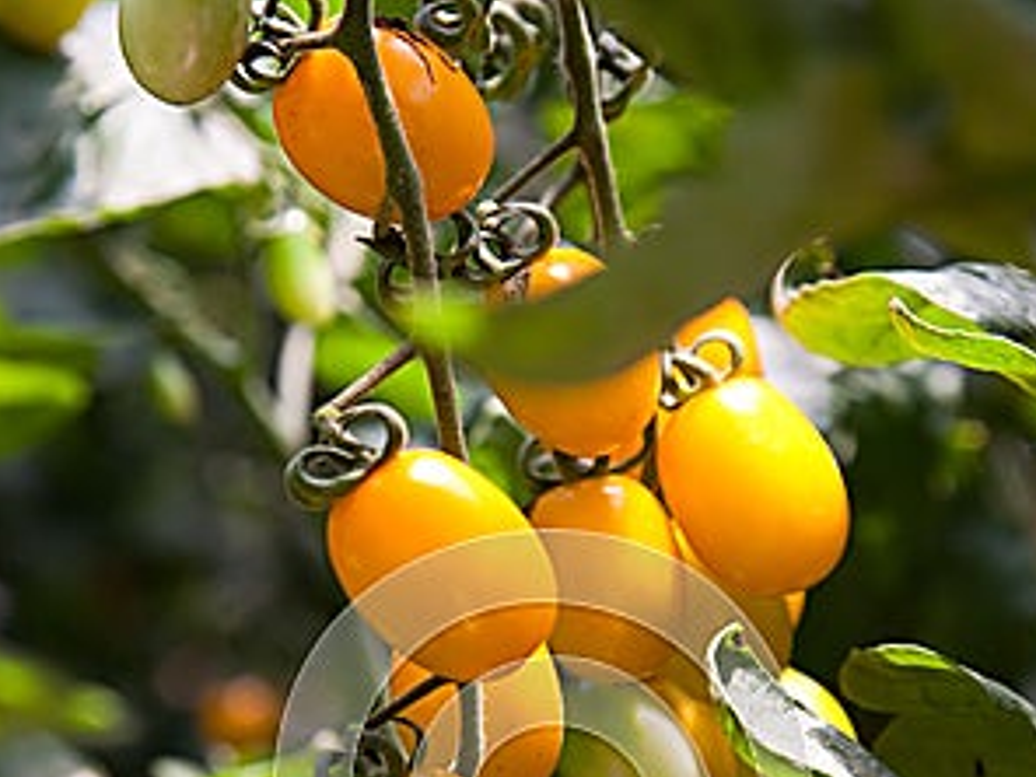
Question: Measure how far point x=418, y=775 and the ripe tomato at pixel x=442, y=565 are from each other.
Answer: 3.2cm

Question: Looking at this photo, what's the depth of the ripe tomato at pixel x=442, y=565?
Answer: 48.2cm

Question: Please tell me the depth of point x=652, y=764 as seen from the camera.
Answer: 53.9cm

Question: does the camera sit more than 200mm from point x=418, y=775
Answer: yes

